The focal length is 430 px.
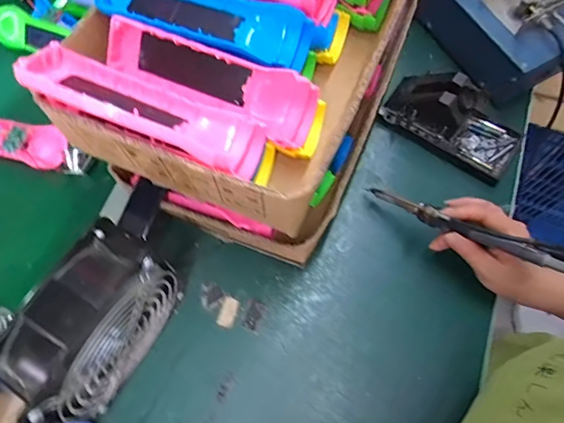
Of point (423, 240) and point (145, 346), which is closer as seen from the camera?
point (145, 346)

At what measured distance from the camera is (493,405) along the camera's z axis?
318 mm

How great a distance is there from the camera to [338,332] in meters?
0.442

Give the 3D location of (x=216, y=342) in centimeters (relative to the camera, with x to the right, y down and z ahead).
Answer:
(-6.6, 13.3, 43.5)

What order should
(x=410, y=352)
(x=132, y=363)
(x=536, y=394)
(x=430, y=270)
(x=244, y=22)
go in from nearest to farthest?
(x=536, y=394) < (x=244, y=22) < (x=132, y=363) < (x=410, y=352) < (x=430, y=270)

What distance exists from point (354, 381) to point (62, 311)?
10.83 inches

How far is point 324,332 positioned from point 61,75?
12.94 inches

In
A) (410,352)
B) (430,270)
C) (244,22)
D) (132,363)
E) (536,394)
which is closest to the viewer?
(536,394)

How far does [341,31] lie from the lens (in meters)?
0.386

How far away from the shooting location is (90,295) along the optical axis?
0.306m

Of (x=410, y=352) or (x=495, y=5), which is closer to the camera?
(x=410, y=352)

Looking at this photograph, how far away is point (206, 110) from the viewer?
0.305 metres

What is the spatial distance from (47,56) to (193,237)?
0.233m

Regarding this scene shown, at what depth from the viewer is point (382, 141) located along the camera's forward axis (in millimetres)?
521

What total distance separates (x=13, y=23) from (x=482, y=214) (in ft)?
1.957

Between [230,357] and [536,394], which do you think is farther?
[230,357]

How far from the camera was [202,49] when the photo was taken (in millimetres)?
314

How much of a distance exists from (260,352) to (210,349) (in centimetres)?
5.0

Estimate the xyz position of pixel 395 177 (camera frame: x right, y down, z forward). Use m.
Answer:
(0.133, -0.039, 0.505)

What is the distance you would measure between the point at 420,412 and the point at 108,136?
0.372m

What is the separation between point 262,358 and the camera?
431 mm

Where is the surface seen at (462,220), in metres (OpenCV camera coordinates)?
(0.168, 0.008, 0.405)

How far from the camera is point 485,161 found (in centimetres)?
50.3
